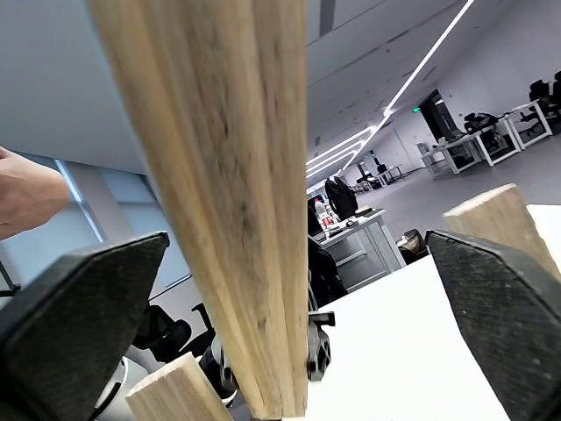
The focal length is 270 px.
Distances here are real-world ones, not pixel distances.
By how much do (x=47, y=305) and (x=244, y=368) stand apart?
0.101 m

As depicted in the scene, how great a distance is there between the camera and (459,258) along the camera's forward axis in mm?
77

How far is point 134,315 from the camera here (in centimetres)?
7.7

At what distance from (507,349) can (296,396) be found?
5.32 inches

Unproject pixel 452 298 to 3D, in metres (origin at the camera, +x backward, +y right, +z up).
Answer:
(-0.082, 0.052, -0.023)

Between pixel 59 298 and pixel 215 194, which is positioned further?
pixel 215 194

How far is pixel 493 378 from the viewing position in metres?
0.065

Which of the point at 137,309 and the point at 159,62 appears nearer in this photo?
the point at 159,62

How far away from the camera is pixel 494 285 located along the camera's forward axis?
63 millimetres

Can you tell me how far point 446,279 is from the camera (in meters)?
0.085

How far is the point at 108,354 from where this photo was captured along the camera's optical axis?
0.066 meters

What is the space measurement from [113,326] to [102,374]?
0.011 meters

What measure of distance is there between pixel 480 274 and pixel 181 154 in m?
0.083

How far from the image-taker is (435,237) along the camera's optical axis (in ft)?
0.295

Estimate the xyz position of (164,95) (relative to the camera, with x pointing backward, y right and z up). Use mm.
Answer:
(-61, -28, 29)

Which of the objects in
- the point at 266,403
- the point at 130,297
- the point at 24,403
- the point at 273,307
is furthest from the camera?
the point at 266,403

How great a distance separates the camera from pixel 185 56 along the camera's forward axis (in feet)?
0.202

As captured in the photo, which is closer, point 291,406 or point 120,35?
point 120,35

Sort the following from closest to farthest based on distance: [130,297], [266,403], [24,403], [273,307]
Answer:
[24,403], [130,297], [273,307], [266,403]

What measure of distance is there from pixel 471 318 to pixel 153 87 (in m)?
0.100

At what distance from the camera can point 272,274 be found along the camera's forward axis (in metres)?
0.093

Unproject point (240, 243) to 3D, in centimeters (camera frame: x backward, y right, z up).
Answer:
(-8.5, -1.4, -0.6)

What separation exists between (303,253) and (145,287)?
0.173 ft
